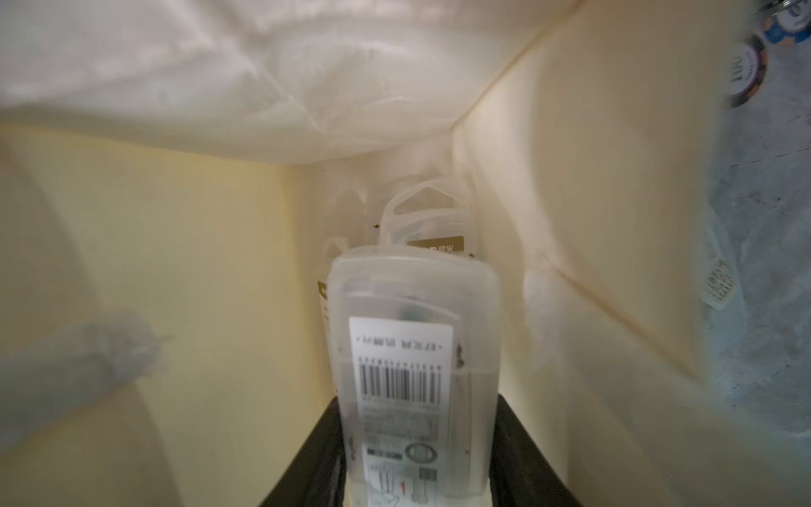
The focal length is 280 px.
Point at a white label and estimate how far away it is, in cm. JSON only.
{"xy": [401, 351], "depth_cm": 6.6}
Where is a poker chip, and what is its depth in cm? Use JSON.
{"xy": [747, 66], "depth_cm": 17.5}
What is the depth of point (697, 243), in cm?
18.7
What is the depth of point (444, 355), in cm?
6.6
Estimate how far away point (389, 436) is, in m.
0.074
